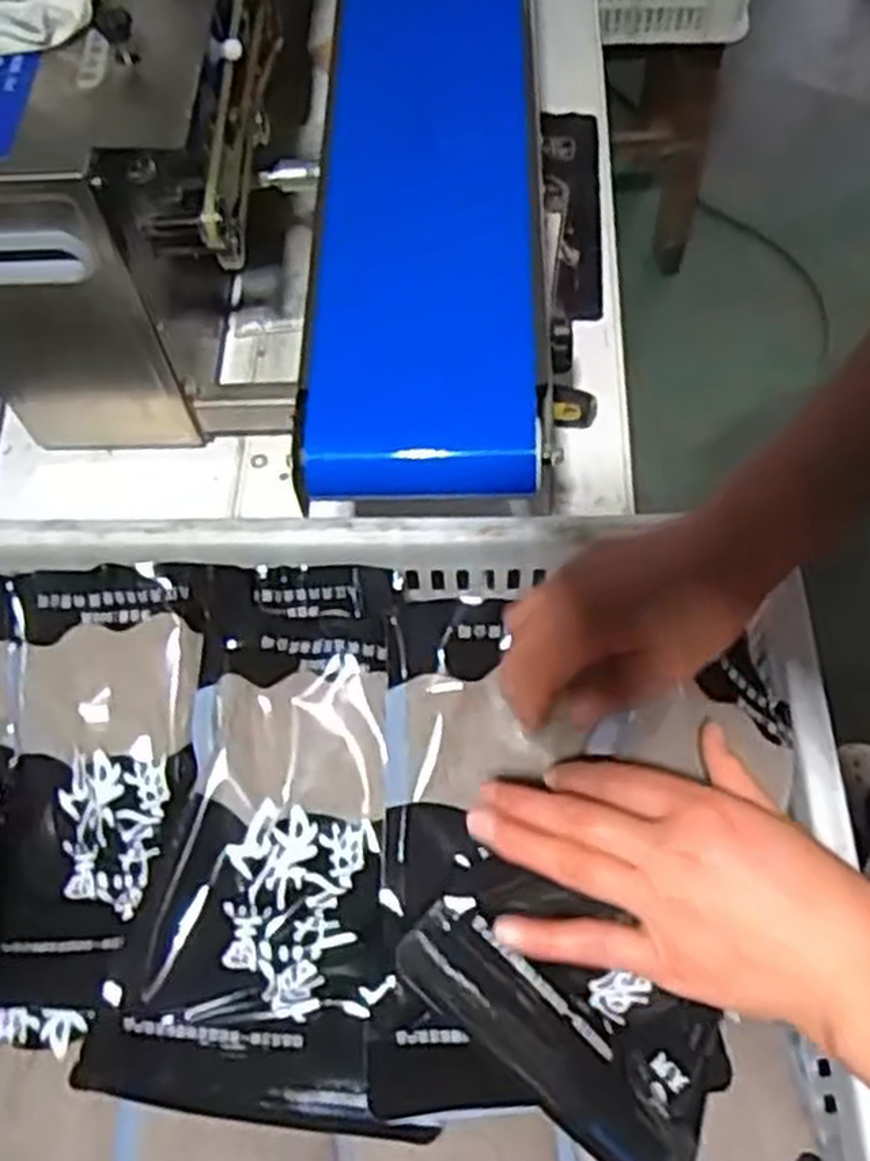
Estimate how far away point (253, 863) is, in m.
0.468
